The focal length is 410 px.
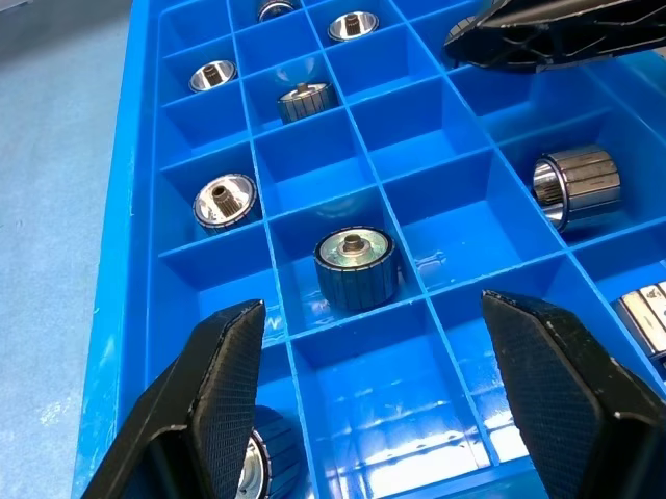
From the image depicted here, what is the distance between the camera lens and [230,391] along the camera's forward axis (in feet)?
0.256

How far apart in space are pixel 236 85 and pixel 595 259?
20.6 centimetres

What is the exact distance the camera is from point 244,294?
19.7 centimetres

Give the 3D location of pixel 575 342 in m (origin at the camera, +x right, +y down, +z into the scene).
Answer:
(0.043, 0.016, 0.073)

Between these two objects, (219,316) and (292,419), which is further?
(292,419)

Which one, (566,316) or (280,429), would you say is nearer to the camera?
(566,316)

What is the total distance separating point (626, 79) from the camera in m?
0.157

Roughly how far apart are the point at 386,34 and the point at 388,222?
13.1 cm

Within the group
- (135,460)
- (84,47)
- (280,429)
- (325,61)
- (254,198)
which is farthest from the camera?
(84,47)

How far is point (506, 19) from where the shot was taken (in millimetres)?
129

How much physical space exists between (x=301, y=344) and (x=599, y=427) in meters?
0.101

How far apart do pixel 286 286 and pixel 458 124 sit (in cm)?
11.7

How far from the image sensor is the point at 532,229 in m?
0.160

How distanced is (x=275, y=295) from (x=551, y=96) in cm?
17.0

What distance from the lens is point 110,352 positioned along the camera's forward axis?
0.134 meters

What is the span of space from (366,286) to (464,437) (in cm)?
6.5

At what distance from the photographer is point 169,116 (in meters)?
0.245

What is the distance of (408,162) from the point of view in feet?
0.727

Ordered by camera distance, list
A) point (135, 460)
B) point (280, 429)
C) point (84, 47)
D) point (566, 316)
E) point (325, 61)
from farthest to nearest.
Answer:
point (84, 47) → point (325, 61) → point (280, 429) → point (566, 316) → point (135, 460)

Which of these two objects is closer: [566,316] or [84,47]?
[566,316]

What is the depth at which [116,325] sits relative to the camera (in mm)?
140

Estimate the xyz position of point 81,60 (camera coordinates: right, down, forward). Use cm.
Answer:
(-23.7, -18.2, 38.4)

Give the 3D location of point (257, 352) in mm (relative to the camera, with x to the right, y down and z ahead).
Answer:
(-18, 25, 100)
